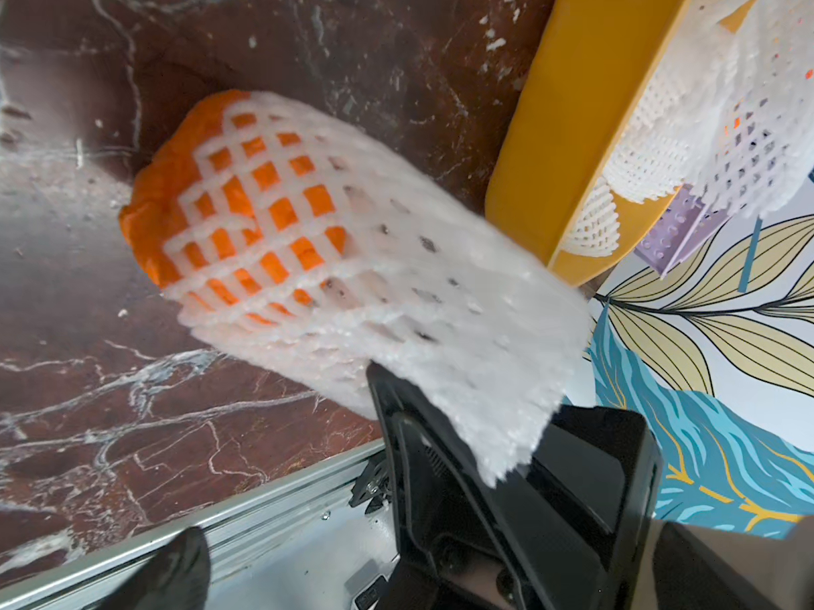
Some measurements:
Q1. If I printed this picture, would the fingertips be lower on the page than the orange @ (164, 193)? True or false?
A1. True.

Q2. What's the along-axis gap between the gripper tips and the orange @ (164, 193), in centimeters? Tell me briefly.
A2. For the fingertips to be even with the orange @ (164, 193), the arm must advance 5 cm.

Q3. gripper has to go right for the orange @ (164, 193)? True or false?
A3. false

